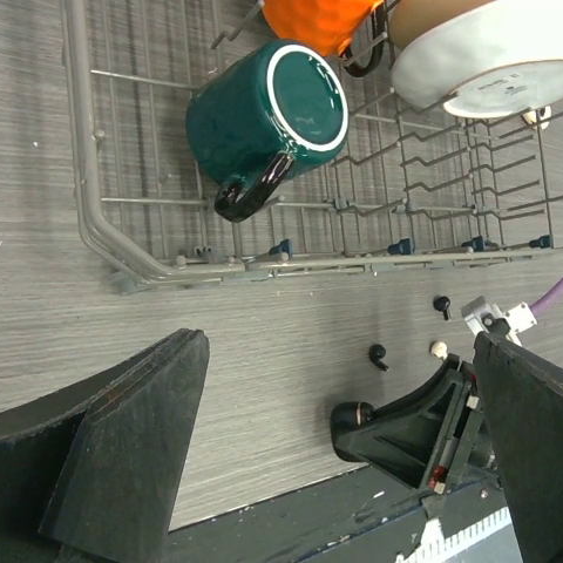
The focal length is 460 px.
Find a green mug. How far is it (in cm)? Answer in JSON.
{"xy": [268, 122], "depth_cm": 27.8}
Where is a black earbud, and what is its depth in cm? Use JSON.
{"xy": [377, 352], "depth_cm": 45.9}
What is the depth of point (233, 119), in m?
0.29
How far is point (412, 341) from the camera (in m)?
0.50
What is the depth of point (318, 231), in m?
0.44
